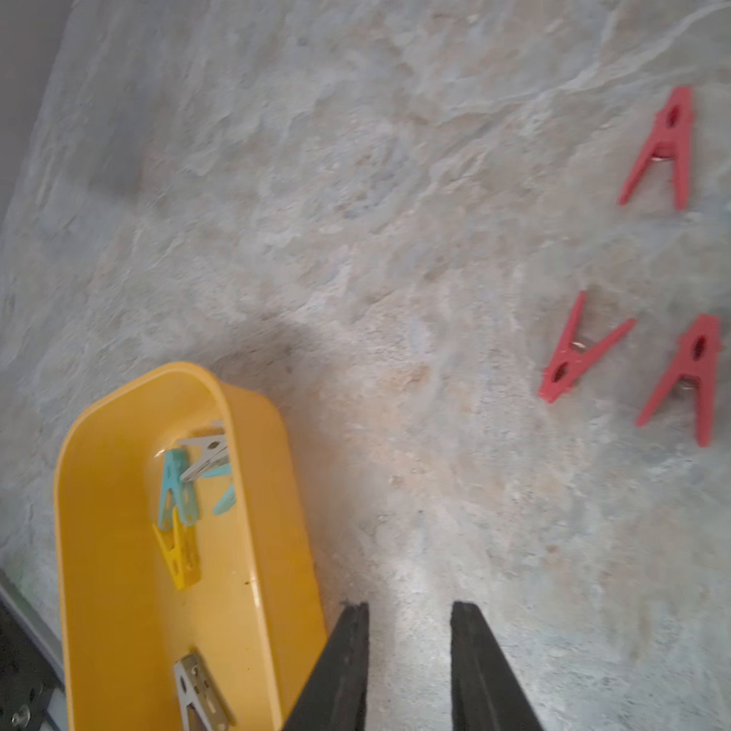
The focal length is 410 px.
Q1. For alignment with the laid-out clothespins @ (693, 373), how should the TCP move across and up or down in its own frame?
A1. 5.0 inches to the right, 0.4 inches up

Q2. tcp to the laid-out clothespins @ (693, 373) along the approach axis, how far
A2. About 4.2 inches

